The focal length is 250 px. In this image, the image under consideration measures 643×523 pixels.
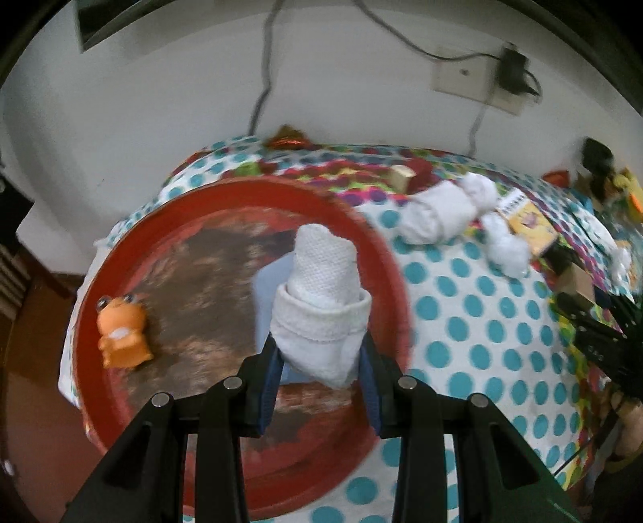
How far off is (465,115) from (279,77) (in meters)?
0.31

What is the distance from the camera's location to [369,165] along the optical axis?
1.104 ft

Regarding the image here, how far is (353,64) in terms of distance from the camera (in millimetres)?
263

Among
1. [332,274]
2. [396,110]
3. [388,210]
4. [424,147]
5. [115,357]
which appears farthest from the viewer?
[424,147]

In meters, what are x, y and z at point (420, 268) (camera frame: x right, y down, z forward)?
(0.100, -0.005, 0.235)

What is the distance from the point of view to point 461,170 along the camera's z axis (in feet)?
1.10

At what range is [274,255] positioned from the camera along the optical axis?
25.0 cm

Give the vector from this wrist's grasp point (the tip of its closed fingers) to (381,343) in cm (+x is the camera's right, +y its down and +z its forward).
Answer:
(4.8, 2.0, 5.3)

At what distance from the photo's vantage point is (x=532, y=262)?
233mm

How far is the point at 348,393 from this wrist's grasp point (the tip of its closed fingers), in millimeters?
74

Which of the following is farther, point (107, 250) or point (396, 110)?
point (107, 250)

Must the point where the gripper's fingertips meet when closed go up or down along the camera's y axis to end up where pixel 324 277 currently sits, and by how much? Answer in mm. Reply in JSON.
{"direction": "up", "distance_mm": 33}

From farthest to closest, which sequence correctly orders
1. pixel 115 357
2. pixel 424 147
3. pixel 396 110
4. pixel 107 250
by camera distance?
pixel 107 250 → pixel 424 147 → pixel 396 110 → pixel 115 357

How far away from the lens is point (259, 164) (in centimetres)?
32.3

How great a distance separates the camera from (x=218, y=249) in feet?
0.85

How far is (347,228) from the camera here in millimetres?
234

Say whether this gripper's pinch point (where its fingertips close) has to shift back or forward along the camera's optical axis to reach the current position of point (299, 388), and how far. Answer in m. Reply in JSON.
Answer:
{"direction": "forward", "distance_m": 0.046}

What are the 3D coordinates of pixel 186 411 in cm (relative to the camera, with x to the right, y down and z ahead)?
(-4.4, 4.6, 6.4)

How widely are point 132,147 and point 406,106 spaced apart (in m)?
0.54

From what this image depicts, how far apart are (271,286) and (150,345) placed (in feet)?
0.47

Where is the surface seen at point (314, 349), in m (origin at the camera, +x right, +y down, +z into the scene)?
(-0.002, 0.031, 0.097)

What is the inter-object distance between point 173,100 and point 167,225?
254 millimetres

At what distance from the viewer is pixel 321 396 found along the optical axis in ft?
0.57

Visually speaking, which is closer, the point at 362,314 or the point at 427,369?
the point at 362,314

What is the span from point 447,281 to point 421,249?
4.5 centimetres

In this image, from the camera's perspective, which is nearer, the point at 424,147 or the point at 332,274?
the point at 332,274

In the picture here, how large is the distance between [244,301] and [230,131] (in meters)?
0.33
